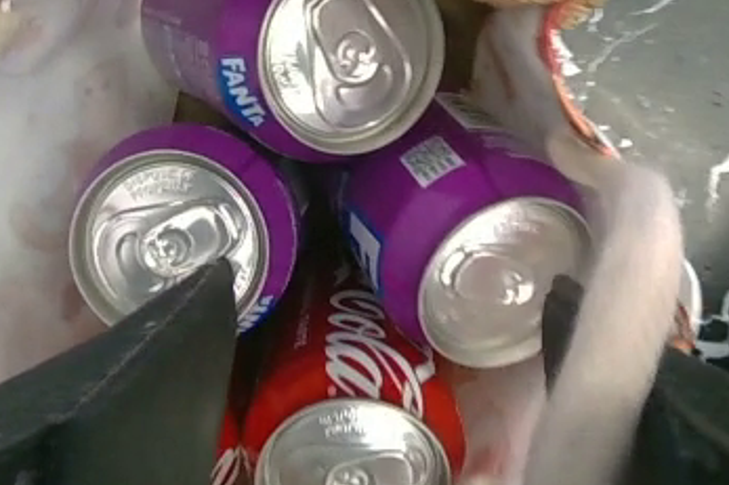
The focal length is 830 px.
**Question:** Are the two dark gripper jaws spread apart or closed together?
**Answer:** spread apart

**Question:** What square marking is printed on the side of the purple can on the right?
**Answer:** a white QR-style code

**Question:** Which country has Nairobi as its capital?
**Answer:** Kenya

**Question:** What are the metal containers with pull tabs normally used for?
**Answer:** holding soft drinks

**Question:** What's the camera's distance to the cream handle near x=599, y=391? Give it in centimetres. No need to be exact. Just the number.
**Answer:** 10

